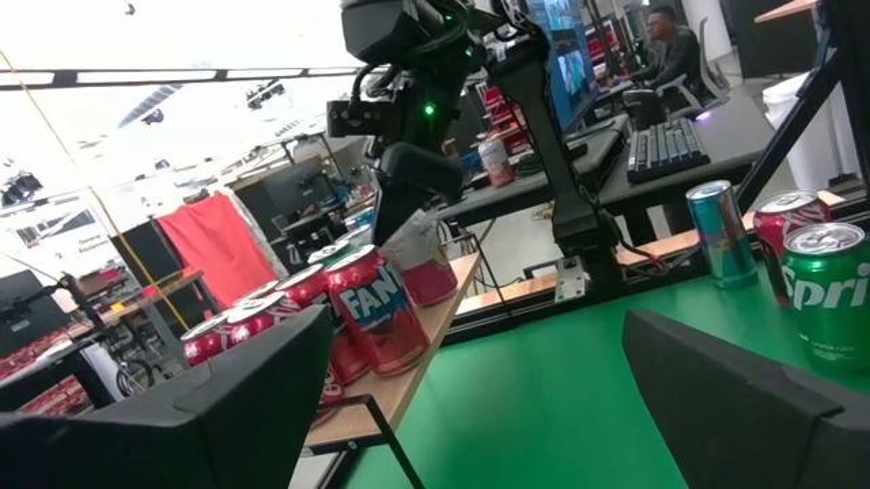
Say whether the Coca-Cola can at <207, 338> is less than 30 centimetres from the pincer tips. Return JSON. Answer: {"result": false}
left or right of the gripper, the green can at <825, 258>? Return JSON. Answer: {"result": "right"}
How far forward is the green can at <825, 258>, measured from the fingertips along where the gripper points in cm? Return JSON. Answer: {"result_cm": 23.7}
